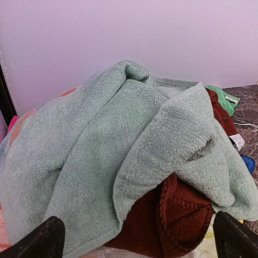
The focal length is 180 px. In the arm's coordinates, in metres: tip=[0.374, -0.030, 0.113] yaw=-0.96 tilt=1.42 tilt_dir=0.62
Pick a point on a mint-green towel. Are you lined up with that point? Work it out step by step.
Mint-green towel: at (108, 145)
Going straight down, the gripper lands at: (142, 257)
Error right in the picture ≈ -0.022 m
Error up in the picture ≈ 0.064 m
Picture right, in the arm's axes = (cos(yaw), sin(yaw)) = (cos(-0.96), sin(-0.96)) = (0.574, -0.819)
Picture up, in the arm's axes = (-sin(yaw), cos(yaw)) = (0.819, 0.574)
Move = error right · picture right + error up · picture up = -0.022 · (0.574, -0.819) + 0.064 · (0.819, 0.574) = (0.040, 0.055) m
New position = tip + move = (0.374, -0.030) + (0.040, 0.055) = (0.414, 0.025) m
Distance to move = √(0.040² + 0.055²) = 0.068 m
Lined up (within 0.02 m)? 0.068 ≥ 0.02, so no
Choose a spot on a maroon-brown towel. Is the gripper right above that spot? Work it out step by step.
Maroon-brown towel: at (174, 212)
Going straight down, the gripper lands at: (142, 257)
Error right in the picture ≈ 0.030 m
Error up in the picture ≈ 0.040 m
Picture right, in the arm's axes = (cos(yaw), sin(yaw)) = (cos(-0.96), sin(-0.96)) = (0.574, -0.819)
Picture up, in the arm's axes = (-sin(yaw), cos(yaw)) = (0.819, 0.574)
Move = error right · picture right + error up · picture up = 0.030 · (0.574, -0.819) + 0.040 · (0.819, 0.574) = (0.050, -0.002) m
New position = tip + move = (0.374, -0.030) + (0.050, -0.002) = (0.424, -0.032) m
Distance to move = √(0.050² + (-0.002)²) = 0.050 m
Lined up (within 0.02 m)? 0.050 ≥ 0.02, so no
